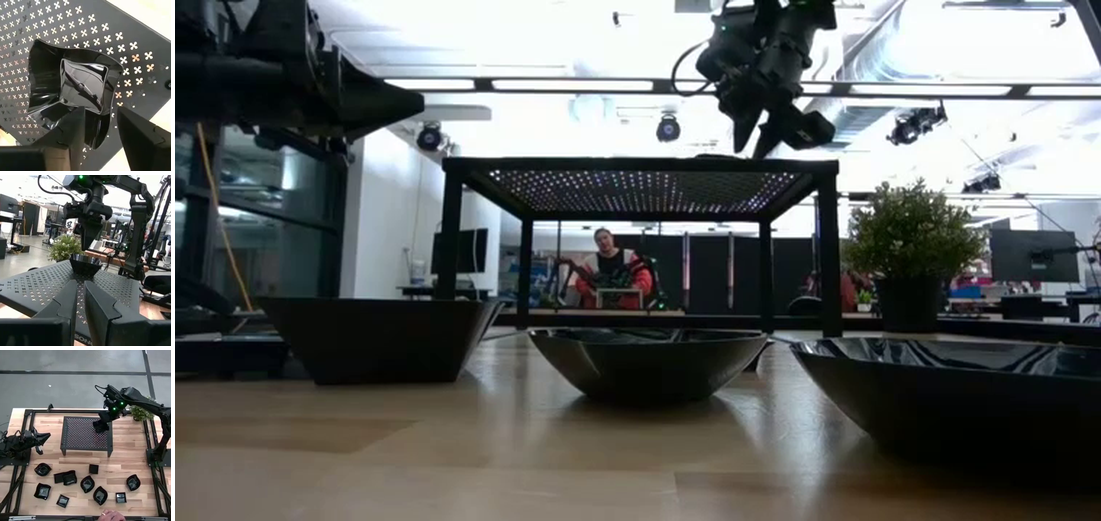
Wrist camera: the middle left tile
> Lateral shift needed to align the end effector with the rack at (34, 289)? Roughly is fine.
7 cm to the left
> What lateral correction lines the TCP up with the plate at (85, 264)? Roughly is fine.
3 cm to the right
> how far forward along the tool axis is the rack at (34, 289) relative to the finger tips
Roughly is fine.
13 cm
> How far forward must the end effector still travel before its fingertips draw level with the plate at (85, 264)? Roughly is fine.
26 cm
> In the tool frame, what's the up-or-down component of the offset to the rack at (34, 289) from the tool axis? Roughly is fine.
8 cm down
